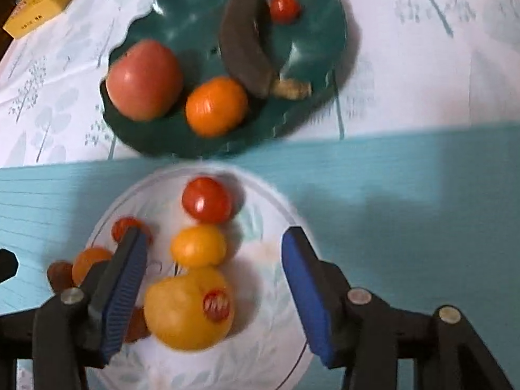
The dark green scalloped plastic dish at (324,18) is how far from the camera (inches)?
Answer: It's roughly 9.8in from the lens.
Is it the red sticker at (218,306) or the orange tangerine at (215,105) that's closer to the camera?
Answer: The closer one is the red sticker.
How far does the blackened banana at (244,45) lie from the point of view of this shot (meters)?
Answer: About 0.242m.
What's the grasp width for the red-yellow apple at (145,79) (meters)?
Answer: I'd say 0.067m.
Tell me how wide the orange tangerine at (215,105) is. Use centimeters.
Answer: roughly 4.9cm
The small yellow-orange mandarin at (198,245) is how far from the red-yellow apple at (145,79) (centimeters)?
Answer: roughly 13.5cm
